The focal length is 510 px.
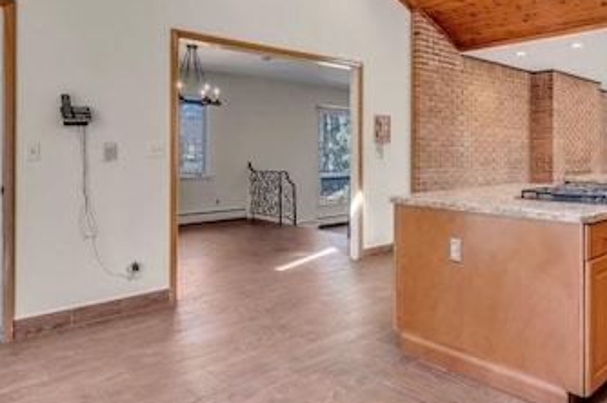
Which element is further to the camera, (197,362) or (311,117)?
(311,117)

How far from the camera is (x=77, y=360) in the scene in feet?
10.9

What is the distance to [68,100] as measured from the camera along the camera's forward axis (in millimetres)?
3784

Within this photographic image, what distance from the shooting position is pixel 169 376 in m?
2.99

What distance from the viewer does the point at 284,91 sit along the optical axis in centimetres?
967

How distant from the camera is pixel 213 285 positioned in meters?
4.84

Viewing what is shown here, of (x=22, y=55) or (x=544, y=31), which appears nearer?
(x=22, y=55)

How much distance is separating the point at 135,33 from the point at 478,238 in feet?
9.65

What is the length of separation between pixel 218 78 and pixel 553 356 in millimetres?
7725

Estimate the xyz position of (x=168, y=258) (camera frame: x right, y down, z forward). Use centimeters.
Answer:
(-99, 42, 432)

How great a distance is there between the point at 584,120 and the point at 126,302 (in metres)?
7.03

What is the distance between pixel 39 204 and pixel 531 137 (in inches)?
242

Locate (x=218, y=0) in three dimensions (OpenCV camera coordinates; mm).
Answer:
(-671, -1672, 4331)

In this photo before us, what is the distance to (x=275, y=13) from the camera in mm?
4635

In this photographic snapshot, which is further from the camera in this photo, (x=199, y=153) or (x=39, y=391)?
(x=199, y=153)

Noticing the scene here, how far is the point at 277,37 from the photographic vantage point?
465 cm

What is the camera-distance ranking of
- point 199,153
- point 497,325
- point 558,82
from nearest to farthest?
point 497,325
point 558,82
point 199,153

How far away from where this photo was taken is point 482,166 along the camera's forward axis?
6442 millimetres

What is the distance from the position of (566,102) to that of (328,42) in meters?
4.29

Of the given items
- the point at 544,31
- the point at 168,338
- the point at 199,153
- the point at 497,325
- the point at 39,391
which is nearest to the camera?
the point at 497,325

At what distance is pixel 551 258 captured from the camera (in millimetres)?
2222

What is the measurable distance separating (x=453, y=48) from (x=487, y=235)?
4.18 m

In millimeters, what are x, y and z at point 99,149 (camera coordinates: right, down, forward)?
(-1388, -389, 3964)
